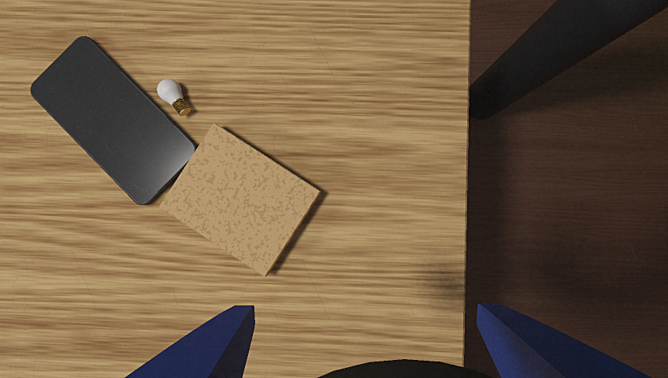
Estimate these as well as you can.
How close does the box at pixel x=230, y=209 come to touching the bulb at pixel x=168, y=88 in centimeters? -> 2.9
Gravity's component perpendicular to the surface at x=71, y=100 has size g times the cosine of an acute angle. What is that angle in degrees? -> 0
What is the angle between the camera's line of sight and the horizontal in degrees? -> 87
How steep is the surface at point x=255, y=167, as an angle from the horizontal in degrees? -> 0
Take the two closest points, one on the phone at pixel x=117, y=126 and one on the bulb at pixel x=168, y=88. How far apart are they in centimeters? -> 0.8
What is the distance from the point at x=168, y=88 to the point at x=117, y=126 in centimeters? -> 6.2
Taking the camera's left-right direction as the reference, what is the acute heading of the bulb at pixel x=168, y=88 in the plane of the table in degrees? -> 54
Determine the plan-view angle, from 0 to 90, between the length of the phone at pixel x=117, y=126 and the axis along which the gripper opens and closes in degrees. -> 45
